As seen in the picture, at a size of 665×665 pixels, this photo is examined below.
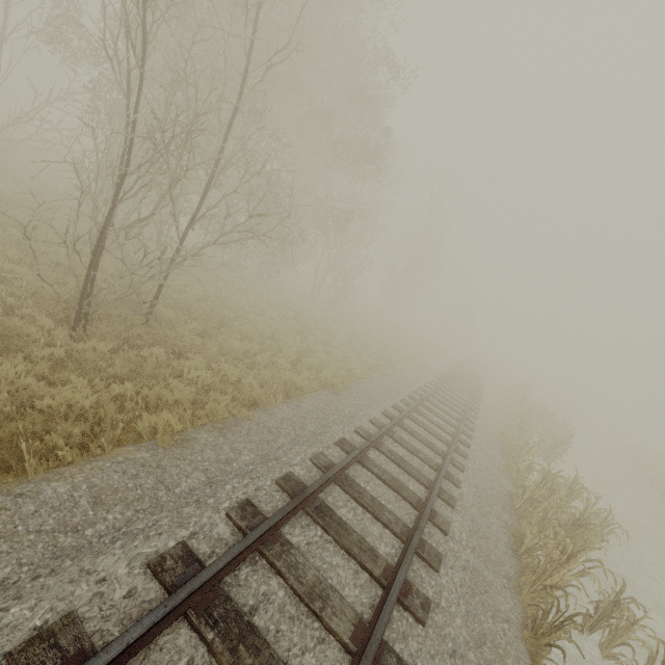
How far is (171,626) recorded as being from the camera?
279 cm

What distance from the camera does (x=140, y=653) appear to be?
2543mm

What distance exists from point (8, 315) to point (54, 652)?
6.67 metres

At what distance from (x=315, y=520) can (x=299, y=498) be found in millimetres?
395

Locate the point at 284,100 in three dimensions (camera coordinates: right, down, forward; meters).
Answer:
(-2.39, -11.48, 16.44)

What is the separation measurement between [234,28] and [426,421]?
711 inches

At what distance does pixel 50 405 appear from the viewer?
4.49 metres

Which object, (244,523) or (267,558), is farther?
(244,523)

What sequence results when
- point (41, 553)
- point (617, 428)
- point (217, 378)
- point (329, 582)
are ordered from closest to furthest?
point (41, 553), point (329, 582), point (217, 378), point (617, 428)

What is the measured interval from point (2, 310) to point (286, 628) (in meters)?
7.11

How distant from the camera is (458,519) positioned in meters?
6.36

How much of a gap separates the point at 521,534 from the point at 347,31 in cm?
2100

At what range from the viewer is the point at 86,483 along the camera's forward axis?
3705 millimetres

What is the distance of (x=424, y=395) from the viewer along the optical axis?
40.4 feet

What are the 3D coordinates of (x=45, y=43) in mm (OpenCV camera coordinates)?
(-11206, -11287, 12969)

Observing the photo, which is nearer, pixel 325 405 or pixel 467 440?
pixel 325 405

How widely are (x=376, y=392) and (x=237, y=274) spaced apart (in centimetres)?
1083

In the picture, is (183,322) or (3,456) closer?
(3,456)

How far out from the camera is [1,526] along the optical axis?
2975 mm

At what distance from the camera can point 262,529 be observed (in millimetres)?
3771

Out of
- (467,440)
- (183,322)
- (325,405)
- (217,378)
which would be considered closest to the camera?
(217,378)

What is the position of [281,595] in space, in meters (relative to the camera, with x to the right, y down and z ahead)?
(-0.53, 2.73, 3.45)
